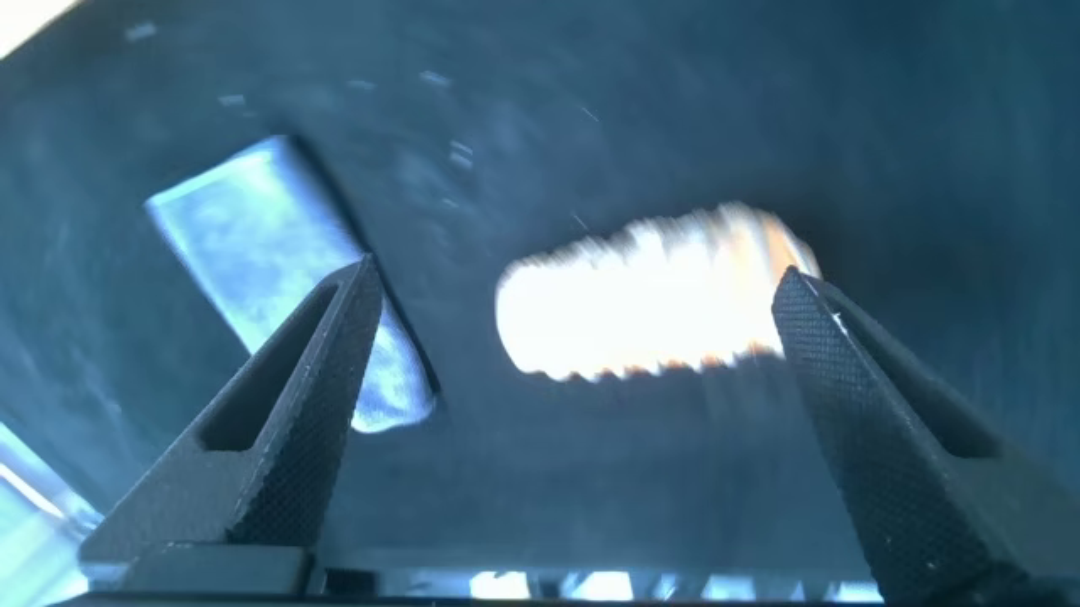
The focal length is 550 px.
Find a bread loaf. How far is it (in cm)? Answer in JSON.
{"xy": [650, 312], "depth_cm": 23.4}
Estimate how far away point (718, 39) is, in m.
0.20
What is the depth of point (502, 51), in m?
0.23
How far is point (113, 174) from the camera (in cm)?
33.0
